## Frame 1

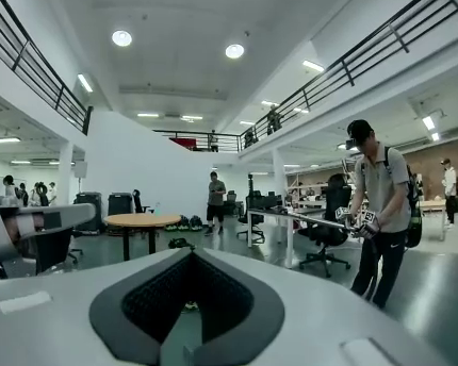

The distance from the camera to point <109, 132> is 3.68 m.
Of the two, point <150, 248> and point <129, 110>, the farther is point <129, 110>.
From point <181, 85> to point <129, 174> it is 4.38 m.
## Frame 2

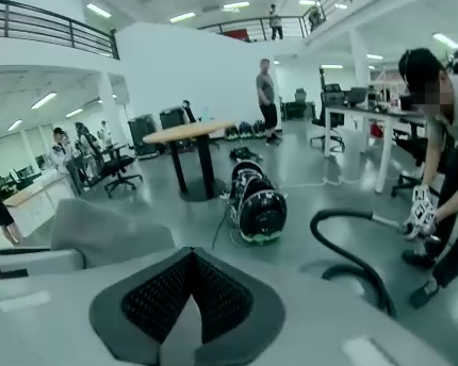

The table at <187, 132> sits 1.23 m from the camera.
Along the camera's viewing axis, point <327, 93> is 2.64 m out.
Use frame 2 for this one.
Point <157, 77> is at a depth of 3.19 m.
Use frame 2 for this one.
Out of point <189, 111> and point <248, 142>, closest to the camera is point <189, 111>.
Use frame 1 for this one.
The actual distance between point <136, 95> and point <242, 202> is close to 6.57 m.
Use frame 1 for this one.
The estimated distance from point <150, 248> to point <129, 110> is 7.45 m.
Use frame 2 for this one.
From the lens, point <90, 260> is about 0.11 m away.
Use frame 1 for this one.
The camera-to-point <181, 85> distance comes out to 5.74 m.
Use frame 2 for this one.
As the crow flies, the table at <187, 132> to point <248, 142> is 2.56 m.
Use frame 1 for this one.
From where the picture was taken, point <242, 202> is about 6.89 m away.
